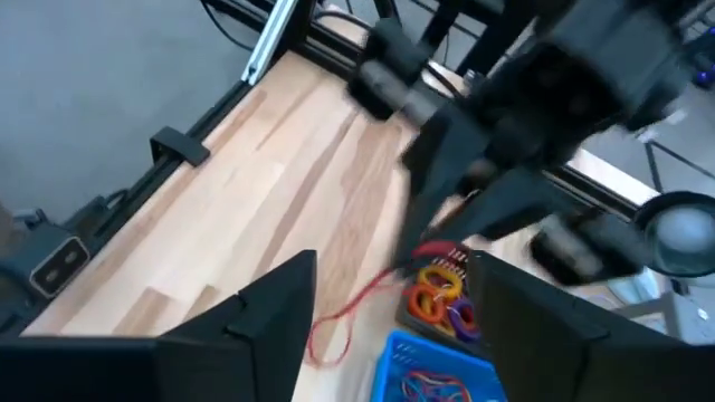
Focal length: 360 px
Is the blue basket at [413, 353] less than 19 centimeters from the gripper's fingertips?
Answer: No.
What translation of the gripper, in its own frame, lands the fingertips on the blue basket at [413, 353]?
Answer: 4.3 centimeters to the right, then 20.3 centimeters down, then 17.9 centimeters forward.
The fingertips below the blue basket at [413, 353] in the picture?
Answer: No.
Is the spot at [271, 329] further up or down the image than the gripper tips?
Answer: Down.
